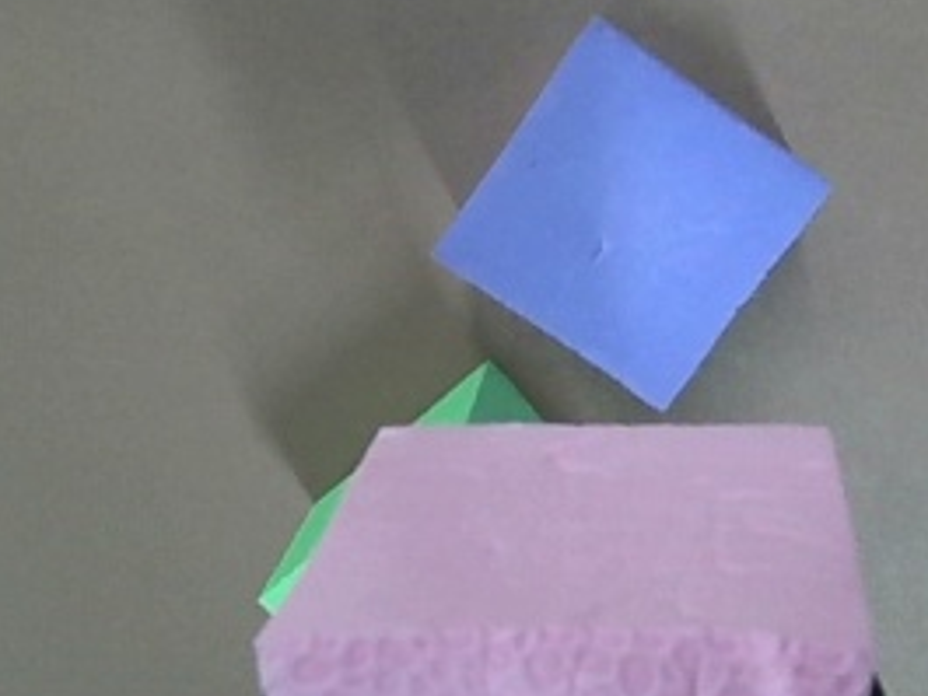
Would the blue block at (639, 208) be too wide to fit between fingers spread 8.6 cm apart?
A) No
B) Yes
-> A
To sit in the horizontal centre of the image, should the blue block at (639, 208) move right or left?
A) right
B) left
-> B
